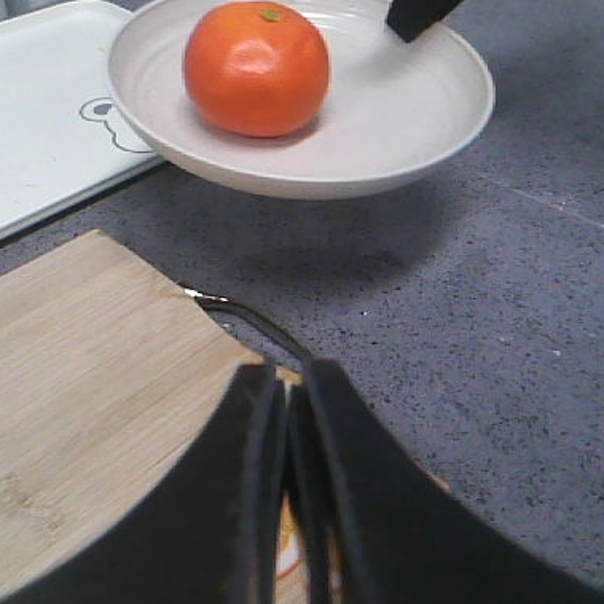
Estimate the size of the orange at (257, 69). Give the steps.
Actual size: about 7.0 cm
Opposite edges: (184, 69), (329, 69)
Size in pixels = 329 - 184 = 145 px
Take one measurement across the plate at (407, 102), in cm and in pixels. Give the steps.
Actual size: about 18.9 cm
Opposite edges: (113, 89), (493, 89)
Size in pixels = 493 - 113 = 380 px
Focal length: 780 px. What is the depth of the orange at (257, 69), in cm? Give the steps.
Distance = focal length * actual size / size in pixels = 780 * 7.0 / 145 = 37.7 cm
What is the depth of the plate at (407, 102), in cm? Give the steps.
Distance = focal length * actual size / size in pixels = 780 * 18.9 / 380 = 38.8 cm
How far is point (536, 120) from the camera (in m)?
0.549
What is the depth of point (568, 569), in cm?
28.9
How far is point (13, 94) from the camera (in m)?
0.584
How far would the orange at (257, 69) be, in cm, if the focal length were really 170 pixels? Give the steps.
Distance = focal length * actual size / size in pixels = 170 * 7.0 / 145 = 8.2 cm
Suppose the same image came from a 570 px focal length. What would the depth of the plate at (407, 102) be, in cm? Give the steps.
Distance = focal length * actual size / size in pixels = 570 * 18.9 / 380 = 28.4 cm
